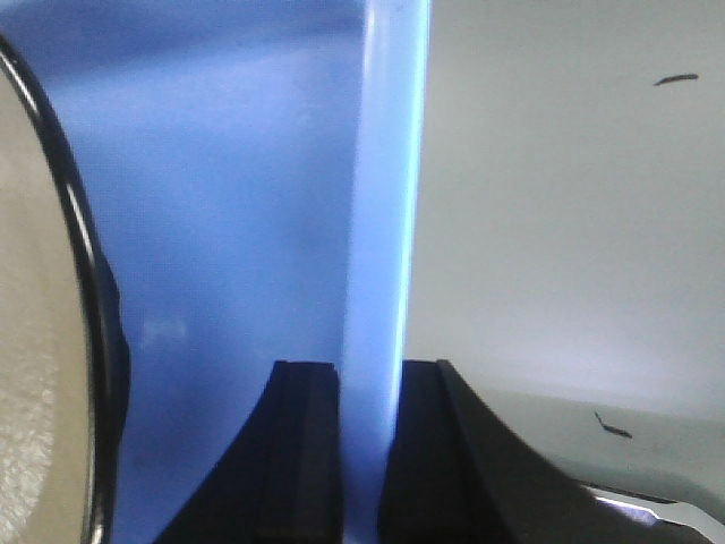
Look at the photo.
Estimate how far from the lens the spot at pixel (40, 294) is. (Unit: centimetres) around 16.8 centimetres
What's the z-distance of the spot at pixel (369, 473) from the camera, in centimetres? around 8.9 centimetres
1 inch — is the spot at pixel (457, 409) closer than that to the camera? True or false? false
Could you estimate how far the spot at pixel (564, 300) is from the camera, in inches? around 37.5 inches
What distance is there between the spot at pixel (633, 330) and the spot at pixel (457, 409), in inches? around 37.6 inches
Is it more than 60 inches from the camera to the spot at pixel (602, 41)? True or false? false
